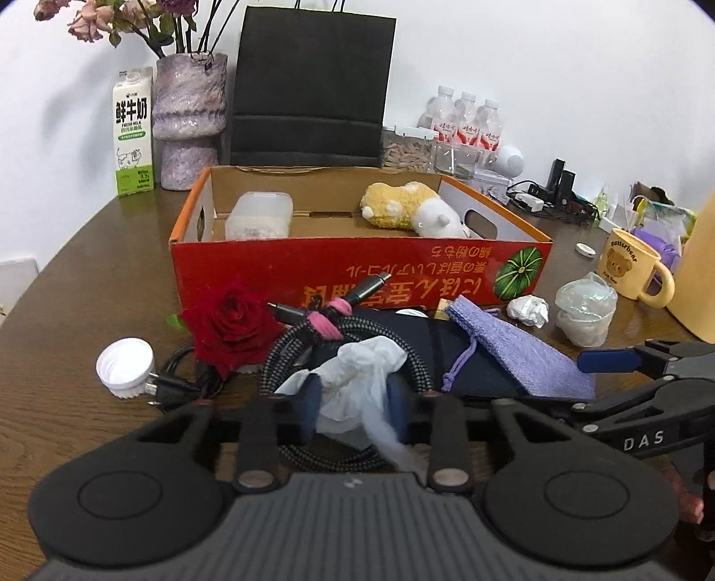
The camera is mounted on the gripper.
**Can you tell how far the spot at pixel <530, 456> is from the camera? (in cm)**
6.1 centimeters

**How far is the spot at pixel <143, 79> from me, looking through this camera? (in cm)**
39.5 centimeters

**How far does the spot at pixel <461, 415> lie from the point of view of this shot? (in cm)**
8.7 centimeters

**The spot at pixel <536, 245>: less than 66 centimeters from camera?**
Yes

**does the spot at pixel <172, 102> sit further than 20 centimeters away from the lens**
Yes

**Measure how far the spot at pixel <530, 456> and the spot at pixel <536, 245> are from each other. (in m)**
0.263 meters

